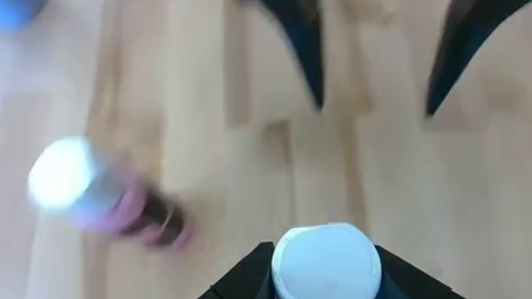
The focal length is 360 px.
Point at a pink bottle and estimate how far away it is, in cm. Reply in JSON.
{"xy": [82, 187], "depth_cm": 13.4}
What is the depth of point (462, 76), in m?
0.240
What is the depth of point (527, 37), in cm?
24.5
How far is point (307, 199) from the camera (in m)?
0.226
